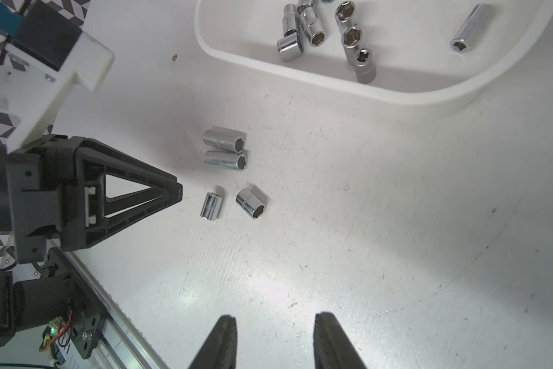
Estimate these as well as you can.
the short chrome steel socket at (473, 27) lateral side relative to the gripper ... right
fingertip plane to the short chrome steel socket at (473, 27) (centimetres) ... 12.9
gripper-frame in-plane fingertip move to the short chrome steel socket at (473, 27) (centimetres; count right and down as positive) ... [14.2, -10.0]
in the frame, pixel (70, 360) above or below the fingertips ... below
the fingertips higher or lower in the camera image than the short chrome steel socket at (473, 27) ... lower
